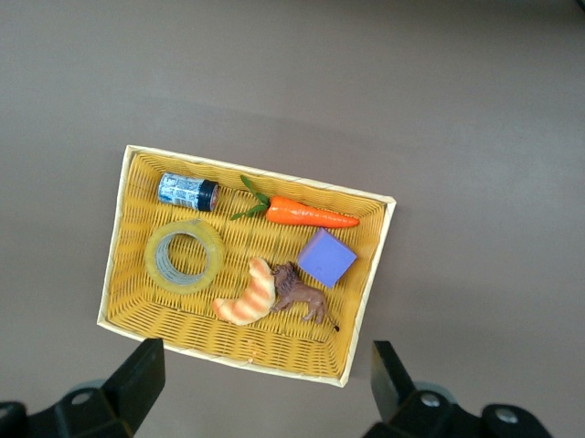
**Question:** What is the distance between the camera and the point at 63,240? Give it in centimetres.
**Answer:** Maybe 58.0cm.

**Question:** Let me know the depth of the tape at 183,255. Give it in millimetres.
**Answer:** I'd estimate 577mm.

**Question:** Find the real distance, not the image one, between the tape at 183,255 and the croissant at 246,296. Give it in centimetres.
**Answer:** Roughly 12.5cm.

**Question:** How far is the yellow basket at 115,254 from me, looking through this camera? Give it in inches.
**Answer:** Looks like 20.6in.

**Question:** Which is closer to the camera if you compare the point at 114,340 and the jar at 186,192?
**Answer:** It's the jar at 186,192.

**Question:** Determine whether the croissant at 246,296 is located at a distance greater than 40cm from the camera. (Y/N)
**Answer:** Y

